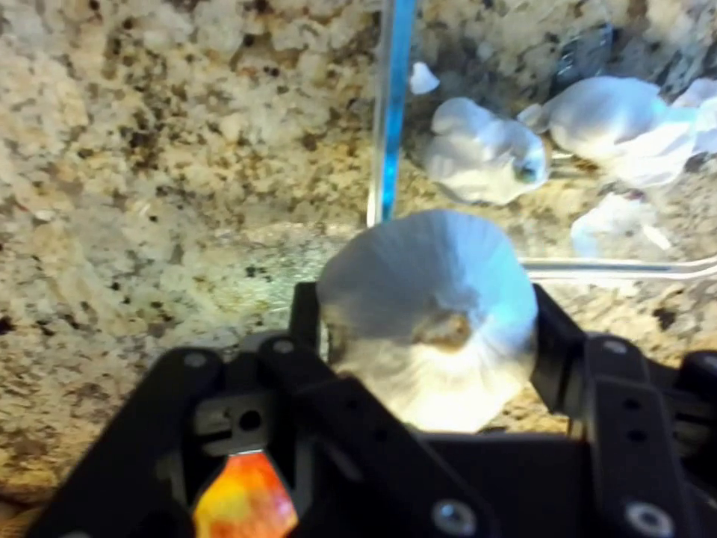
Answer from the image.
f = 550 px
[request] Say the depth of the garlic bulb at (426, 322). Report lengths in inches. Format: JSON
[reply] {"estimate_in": 5.1}
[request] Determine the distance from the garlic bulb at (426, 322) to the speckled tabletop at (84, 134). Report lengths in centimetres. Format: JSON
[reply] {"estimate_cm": 20.2}
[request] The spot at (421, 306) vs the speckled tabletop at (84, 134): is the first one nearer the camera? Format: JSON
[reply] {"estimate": true}
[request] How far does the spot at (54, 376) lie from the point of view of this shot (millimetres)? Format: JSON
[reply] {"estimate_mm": 323}
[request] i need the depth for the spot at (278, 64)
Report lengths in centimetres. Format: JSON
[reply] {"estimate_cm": 24.1}
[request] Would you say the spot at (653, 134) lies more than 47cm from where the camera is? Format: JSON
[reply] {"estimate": false}
